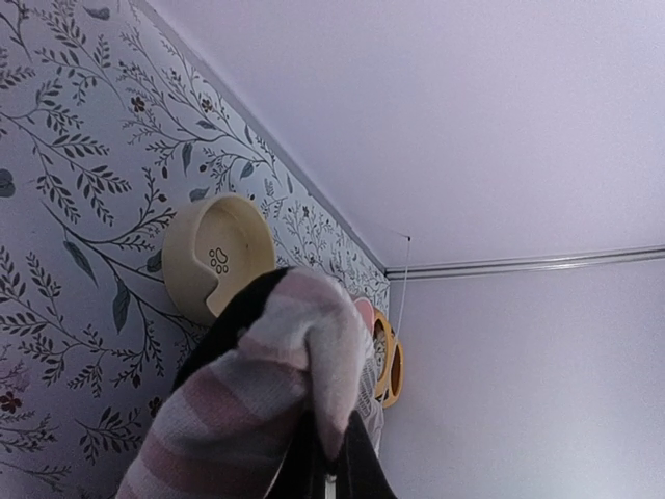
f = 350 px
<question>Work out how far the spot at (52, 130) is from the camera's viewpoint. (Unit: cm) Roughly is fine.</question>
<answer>19 centimeters</answer>
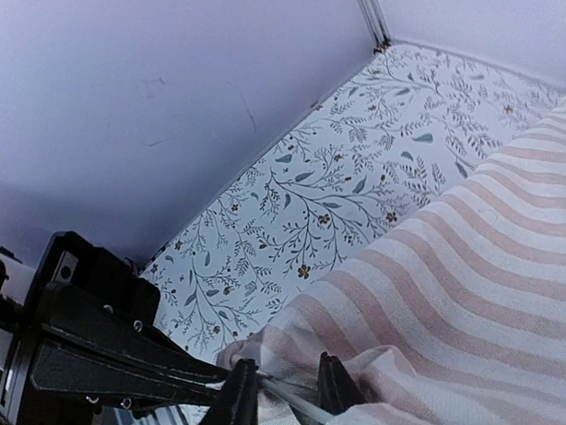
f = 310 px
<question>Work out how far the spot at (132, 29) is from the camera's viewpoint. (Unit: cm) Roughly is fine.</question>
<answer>38 centimeters</answer>
